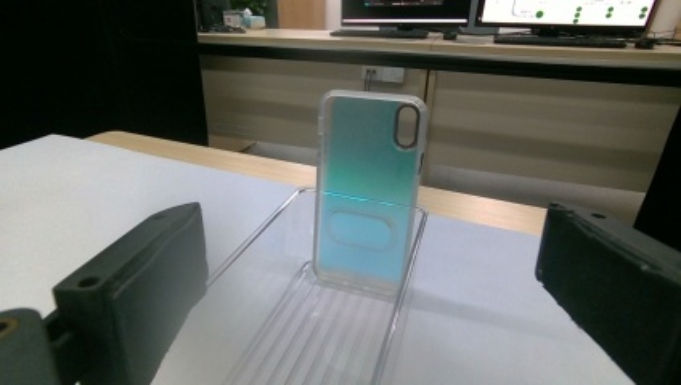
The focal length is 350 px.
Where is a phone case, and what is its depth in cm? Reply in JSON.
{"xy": [371, 124], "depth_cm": 23.4}
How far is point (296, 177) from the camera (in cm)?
49.5
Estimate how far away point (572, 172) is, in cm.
134.7
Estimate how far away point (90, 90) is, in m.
1.04
